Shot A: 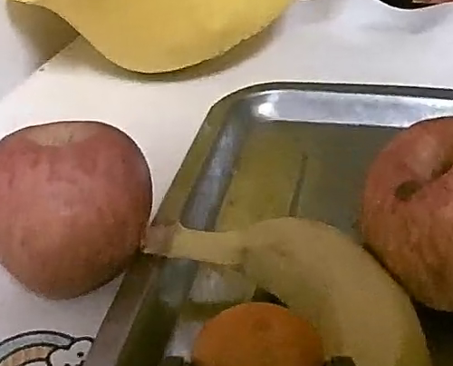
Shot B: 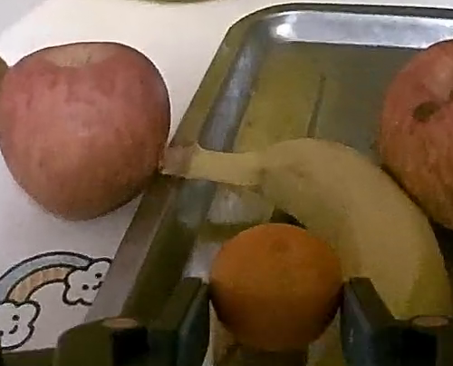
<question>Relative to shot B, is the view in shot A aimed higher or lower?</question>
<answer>higher</answer>
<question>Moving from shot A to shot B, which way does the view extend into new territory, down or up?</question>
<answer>down</answer>
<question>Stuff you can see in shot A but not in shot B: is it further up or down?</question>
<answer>up</answer>
